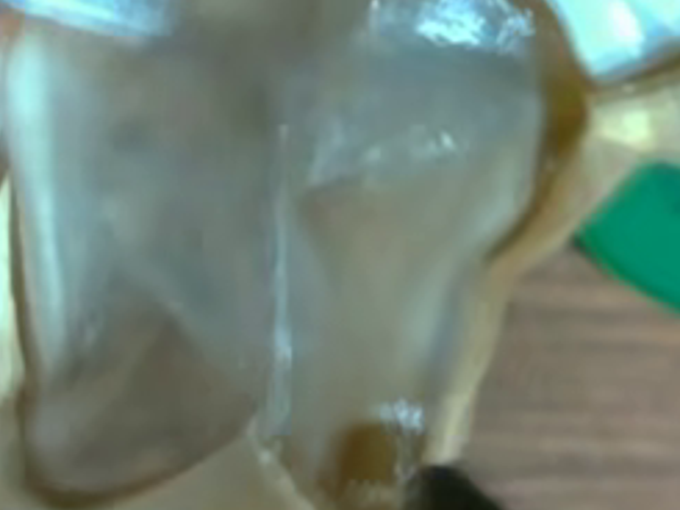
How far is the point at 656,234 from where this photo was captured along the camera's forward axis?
0.134 metres

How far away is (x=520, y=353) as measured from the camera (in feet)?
0.767

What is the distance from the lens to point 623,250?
5.28 inches

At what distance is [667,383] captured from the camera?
0.244 m
